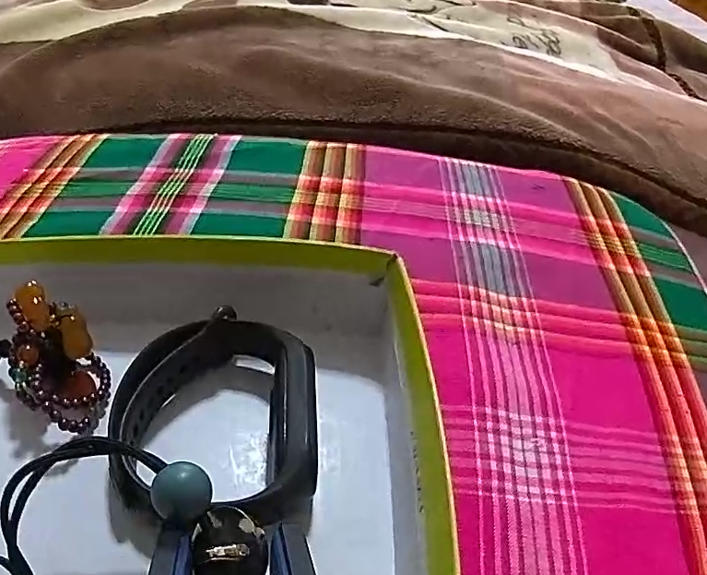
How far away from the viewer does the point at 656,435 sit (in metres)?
0.174

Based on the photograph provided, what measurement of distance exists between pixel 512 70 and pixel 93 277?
26.23 inches

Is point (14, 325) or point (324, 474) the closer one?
point (324, 474)

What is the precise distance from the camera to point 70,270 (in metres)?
0.168

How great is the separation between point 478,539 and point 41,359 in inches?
5.12

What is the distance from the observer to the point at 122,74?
58.2cm

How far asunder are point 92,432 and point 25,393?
23 millimetres

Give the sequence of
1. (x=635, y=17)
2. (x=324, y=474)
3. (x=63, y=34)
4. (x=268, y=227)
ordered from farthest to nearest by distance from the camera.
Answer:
(x=635, y=17) → (x=63, y=34) → (x=268, y=227) → (x=324, y=474)

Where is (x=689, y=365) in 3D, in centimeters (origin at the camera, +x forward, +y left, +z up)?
(20.5, -14.2, -2.4)

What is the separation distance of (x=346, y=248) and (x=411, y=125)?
0.436m

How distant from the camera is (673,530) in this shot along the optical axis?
14.6 cm

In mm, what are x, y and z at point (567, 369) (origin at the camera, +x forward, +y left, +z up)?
(192, -77, -26)

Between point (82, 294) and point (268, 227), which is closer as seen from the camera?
point (82, 294)

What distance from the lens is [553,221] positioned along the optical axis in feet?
0.886

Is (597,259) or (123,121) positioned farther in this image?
(123,121)

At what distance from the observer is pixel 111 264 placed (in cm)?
16.9

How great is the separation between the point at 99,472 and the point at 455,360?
11.7 cm

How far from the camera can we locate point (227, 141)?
295 millimetres

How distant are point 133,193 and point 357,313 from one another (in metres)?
0.136

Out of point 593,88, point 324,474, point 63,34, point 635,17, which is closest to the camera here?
point 324,474

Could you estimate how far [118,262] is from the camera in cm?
16.9

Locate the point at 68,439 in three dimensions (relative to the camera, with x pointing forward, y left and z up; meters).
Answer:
(0.141, 0.080, -0.041)

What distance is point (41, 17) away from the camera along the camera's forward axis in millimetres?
683
